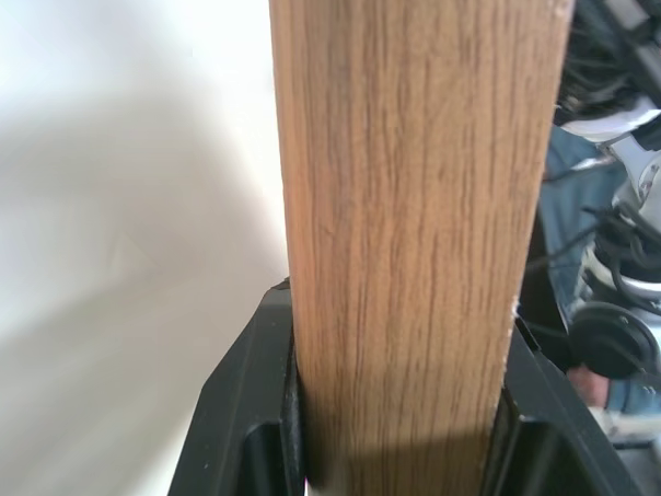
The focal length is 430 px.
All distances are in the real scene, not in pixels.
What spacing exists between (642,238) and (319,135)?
0.316 metres

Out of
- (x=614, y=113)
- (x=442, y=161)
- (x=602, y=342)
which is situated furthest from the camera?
(x=602, y=342)

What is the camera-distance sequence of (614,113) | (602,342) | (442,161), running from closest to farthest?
(442,161) → (614,113) → (602,342)

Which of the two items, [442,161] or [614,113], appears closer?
[442,161]

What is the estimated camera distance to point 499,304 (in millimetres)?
54

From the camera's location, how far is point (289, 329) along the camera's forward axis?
0.231 feet

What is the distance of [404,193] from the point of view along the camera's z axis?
5.0 centimetres

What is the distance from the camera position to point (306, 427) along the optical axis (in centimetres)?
6.4

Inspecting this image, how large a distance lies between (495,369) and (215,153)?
14.8 centimetres

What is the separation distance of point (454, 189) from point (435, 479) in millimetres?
42

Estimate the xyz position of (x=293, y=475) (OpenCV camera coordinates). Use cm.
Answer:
(-0.5, 3.3, 6.1)

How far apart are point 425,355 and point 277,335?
25 mm

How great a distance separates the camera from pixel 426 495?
0.063m

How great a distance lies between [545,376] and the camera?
0.201 feet

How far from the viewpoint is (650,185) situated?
0.267 metres

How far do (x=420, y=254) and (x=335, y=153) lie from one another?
1.6 centimetres

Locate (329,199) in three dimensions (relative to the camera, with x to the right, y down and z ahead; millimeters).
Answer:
(0, -6, 52)

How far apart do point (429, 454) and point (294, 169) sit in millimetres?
44

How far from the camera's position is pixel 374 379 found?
0.056 m

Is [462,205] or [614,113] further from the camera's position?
[614,113]

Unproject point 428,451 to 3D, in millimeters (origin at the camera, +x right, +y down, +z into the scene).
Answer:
(14, 29, 60)

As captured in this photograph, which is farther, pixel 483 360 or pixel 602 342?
pixel 602 342

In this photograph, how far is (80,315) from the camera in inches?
4.74
